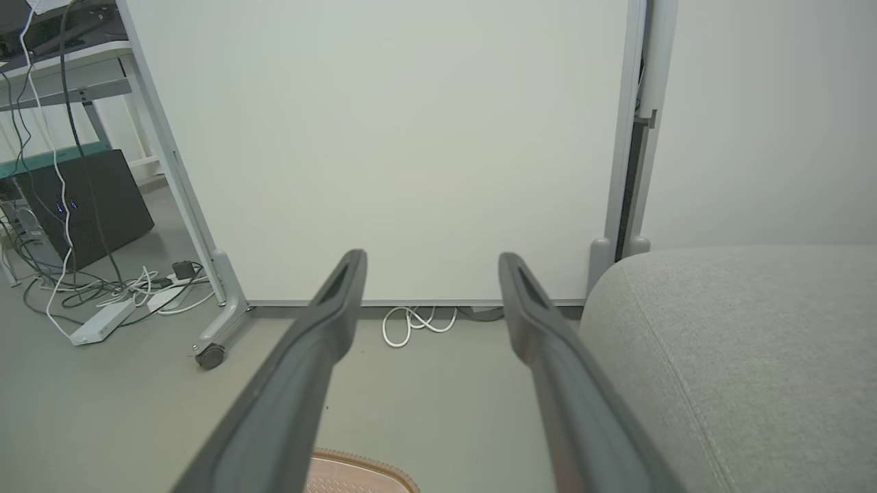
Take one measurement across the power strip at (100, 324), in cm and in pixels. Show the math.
Real span ≈ 21.9 cm
Endpoints: (76, 345), (133, 298)
Span in the image = √((133 − 76)² + (345 − 298)²) = 74 px
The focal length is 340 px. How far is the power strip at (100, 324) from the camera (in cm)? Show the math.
Depth = focal length × real span ÷ span in the image = 340 × 21.9 ÷ 74 = 100.6 cm
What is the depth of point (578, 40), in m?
0.57
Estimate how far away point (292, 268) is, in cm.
89.0
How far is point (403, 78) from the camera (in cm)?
64.3
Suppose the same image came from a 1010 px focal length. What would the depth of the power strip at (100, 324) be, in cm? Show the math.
Depth = focal length × real span ÷ span in the image = 1010 × 21.9 ÷ 74 = 298.9 cm
